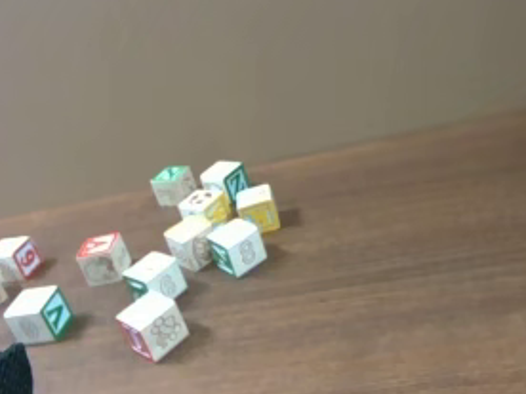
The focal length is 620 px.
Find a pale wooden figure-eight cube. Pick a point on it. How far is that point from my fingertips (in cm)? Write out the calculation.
Where the fingertips would meet: pixel (328, 383), depth ≈ 9.5 cm
Pale wooden figure-eight cube: pixel (103, 259), depth ≈ 49.6 cm
Ahead = object depth − fingertip depth = 49.6 − 9.5 = 40.1 cm
Right of the fingertips ≈ -18.1 cm
Down from the fingertips ≈ 4.9 cm
Distance = √(ahead² + right² + down²) = √(40.1² + (-18.1)² + 4.9²) = 44.3 cm
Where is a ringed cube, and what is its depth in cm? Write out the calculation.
Pixel: (37, 313)
Opposite edges: (34, 287), (42, 342)
Span in pixels = √((42 − 34)² + (342 − 287)²) = 56 px
Physical span ≈ 4.0 cm
Distance from the camera = focal length × physical span / span in pixels = 620 × 4.0 / 56 = 44.3 cm
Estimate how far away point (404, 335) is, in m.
0.368
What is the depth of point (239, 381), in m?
0.367
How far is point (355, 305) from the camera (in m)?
0.405
